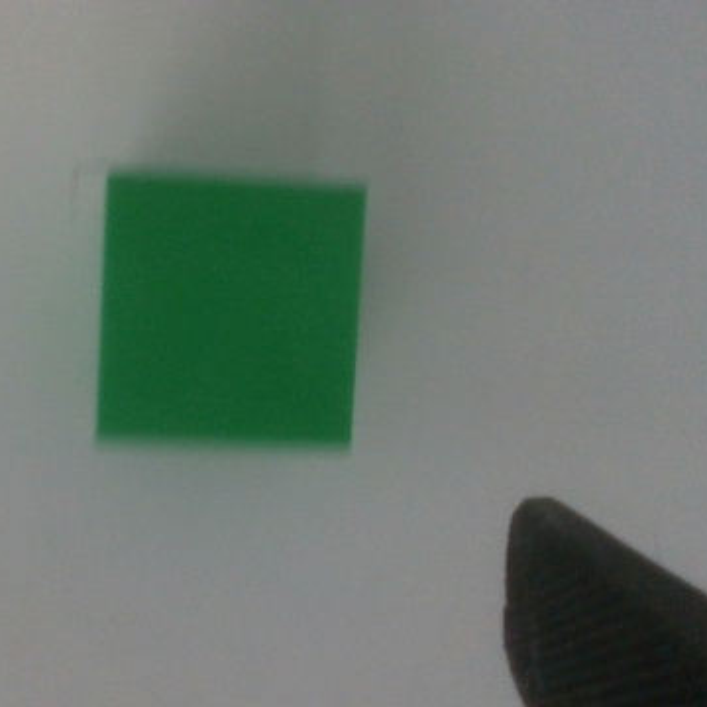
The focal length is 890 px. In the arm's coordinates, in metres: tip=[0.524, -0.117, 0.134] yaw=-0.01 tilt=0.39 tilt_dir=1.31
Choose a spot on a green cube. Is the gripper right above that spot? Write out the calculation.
Green cube: at (230, 311)
Going straight down, the gripper lands at: (199, 473)
Gap right in the picture ≈ 0.004 m
Gap up in the picture ≈ 0.036 m
Picture right, in the arm's axes = (cos(yaw), sin(yaw)) = (cos(-0.01), sin(-0.01)) = (1.000, -0.010)
Picture up, in the arm's axes = (-sin(yaw), cos(yaw)) = (0.010, 1.000)
Move = gap right · picture right + gap up · picture up = 0.004 · (1.000, -0.010) + 0.036 · (0.010, 1.000) = (0.004, 0.036) m
New position = tip + move = (0.524, -0.117) + (0.004, 0.036) = (0.528, -0.081) m
Distance to move = √(0.004² + 0.036²) = 0.036 m
Lined up (within 0.02 m)? 0.036 ≥ 0.02, so no
